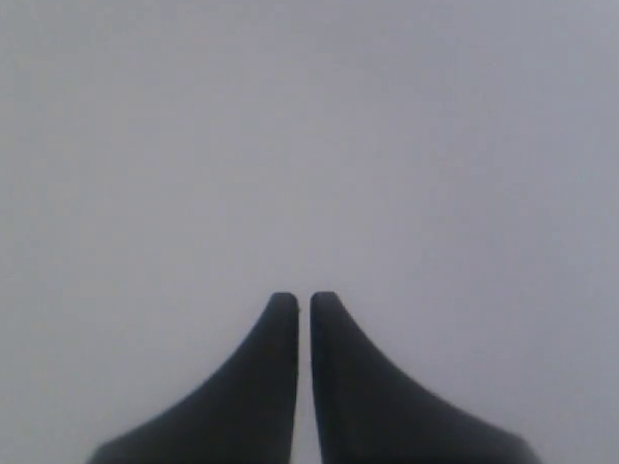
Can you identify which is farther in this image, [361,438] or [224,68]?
[224,68]

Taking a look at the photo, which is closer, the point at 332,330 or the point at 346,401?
the point at 346,401

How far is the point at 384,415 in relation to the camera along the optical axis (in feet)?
0.212

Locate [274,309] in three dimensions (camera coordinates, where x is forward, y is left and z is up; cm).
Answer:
(10.2, 0.7, -1.6)

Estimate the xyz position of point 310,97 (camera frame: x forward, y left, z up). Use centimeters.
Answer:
(26.4, 0.0, 7.2)

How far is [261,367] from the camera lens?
0.266ft

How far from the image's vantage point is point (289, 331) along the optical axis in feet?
0.315

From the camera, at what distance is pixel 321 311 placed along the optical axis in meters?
0.105

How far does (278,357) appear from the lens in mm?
85

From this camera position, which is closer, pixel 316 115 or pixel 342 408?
pixel 342 408

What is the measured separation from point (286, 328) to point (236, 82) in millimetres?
201

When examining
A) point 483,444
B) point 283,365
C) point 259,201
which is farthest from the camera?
point 259,201

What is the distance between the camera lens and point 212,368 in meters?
0.249

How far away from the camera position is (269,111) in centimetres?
26.5

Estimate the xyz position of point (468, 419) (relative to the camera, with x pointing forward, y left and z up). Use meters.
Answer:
(0.064, -0.020, -0.023)

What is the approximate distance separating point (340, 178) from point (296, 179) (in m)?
0.023

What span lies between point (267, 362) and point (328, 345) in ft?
0.041

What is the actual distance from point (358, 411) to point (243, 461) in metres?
0.019

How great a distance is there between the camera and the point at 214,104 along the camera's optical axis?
0.268 metres

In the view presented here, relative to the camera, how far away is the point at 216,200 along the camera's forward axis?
261 millimetres

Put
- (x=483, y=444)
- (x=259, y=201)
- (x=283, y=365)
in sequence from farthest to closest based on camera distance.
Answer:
(x=259, y=201) → (x=283, y=365) → (x=483, y=444)
